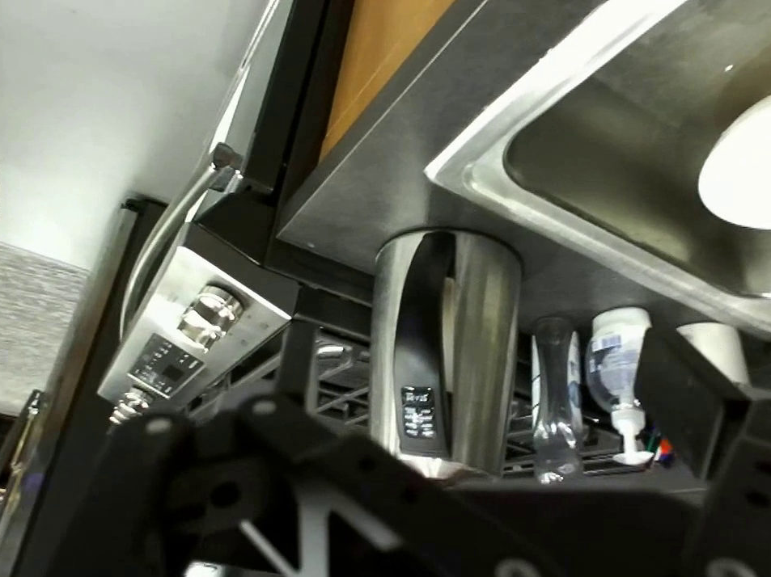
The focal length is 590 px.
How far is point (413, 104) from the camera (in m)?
0.444
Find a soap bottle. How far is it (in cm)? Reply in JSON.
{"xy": [555, 338], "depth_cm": 71.1}
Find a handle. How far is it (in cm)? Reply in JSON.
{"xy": [422, 401], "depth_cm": 44.6}
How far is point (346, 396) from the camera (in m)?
0.780
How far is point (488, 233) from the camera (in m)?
0.572
